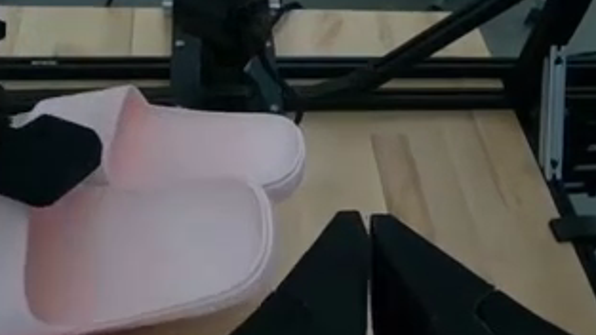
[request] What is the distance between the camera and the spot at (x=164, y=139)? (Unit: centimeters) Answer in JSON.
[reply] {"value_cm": 47.1}
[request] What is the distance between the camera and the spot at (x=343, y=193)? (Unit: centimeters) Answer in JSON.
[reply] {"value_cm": 67.4}
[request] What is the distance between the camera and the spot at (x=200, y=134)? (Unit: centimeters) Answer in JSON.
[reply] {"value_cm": 48.2}
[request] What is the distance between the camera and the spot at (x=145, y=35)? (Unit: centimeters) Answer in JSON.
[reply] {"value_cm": 78.5}
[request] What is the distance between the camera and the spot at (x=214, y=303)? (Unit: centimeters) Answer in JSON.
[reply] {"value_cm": 39.0}
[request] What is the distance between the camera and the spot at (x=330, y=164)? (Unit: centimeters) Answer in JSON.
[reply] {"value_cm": 69.7}
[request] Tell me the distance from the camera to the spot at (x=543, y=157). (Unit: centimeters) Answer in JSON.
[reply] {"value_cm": 72.9}
